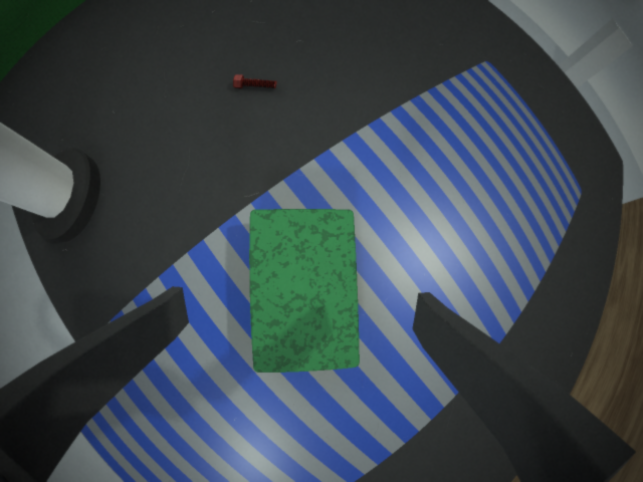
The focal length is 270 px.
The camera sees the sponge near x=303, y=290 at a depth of 16.5 cm.
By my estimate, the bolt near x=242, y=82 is 21.5 cm from the camera.
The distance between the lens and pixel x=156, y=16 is 23.0 cm.
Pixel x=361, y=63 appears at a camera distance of 24.6 cm.
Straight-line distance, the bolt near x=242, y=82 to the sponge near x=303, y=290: 19.4 cm.
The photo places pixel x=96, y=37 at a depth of 21.4 cm.
